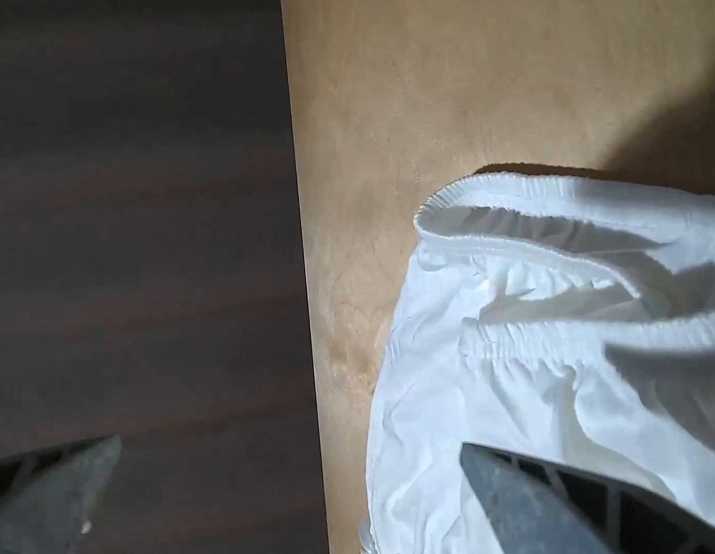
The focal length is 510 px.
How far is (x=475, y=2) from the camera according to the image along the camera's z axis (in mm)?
216

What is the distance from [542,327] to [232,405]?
0.894m

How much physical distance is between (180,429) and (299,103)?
74.8 centimetres

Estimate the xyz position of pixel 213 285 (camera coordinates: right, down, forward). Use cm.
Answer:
(-26.5, 1.4, 92.2)

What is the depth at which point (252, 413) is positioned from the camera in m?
0.997

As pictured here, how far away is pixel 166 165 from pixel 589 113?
0.801 m

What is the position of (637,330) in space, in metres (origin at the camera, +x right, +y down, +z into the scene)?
(0.077, 0.014, 0.140)

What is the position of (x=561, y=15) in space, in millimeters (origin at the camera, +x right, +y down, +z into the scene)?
(74, -93, 179)

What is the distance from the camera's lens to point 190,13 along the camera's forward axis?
830mm

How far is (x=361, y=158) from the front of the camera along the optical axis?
329 millimetres

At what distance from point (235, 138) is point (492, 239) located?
78.9cm

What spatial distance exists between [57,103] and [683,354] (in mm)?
904

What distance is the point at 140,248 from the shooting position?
85.3 cm

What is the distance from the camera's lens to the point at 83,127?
2.569 ft

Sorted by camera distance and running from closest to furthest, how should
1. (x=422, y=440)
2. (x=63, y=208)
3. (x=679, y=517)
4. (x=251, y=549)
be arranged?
1. (x=679, y=517)
2. (x=422, y=440)
3. (x=63, y=208)
4. (x=251, y=549)

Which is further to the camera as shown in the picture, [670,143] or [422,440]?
[422,440]

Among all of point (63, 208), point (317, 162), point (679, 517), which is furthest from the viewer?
point (63, 208)

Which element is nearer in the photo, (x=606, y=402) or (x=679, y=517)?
(x=679, y=517)

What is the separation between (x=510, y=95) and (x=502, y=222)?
0.172ft

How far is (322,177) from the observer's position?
38.7 centimetres

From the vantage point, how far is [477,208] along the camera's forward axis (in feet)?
0.691

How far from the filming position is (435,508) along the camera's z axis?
284 millimetres

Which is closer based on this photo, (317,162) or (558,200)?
(558,200)
